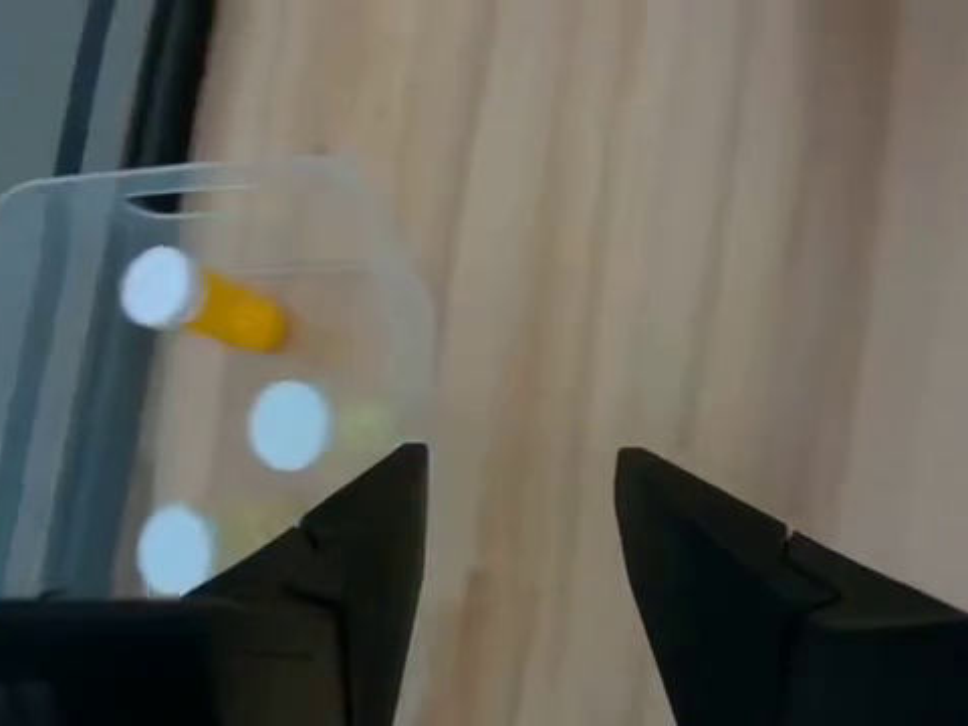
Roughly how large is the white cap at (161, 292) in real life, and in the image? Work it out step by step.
Real span ≈ 2.4 cm
Edges: (161, 247), (161, 327)
Span in pixels = 327 − 247 = 80 px
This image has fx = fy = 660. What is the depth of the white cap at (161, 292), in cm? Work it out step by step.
Distance = focal length × real span / span in pixels = 660 × 2.4 / 80 = 19.8 cm
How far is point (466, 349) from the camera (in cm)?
23.9
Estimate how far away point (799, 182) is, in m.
0.216
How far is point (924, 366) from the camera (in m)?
0.202
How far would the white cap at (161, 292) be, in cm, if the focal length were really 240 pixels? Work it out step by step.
Distance = focal length × real span / span in pixels = 240 × 2.4 / 80 = 7.2 cm
